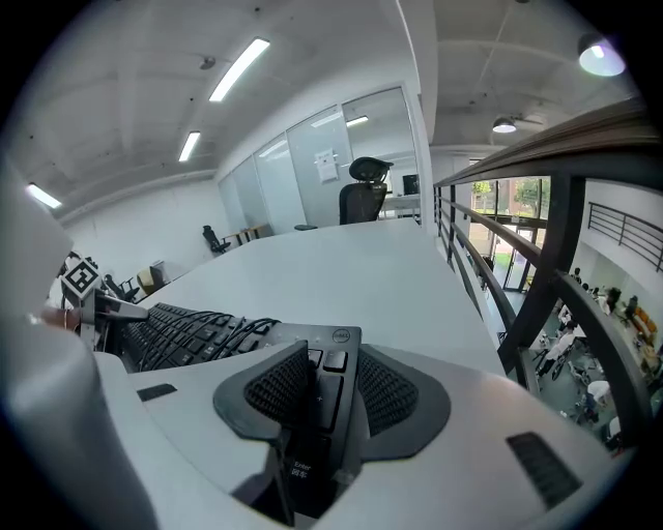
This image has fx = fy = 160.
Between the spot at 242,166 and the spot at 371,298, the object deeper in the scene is the spot at 242,166.
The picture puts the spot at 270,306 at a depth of 0.2 metres.
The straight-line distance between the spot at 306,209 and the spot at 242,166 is 2.0 metres.
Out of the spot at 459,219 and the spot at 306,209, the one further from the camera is the spot at 459,219.
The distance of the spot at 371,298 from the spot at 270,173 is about 3.3 metres.
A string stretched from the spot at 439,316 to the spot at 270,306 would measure 0.2 metres.
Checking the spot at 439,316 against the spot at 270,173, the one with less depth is the spot at 439,316.
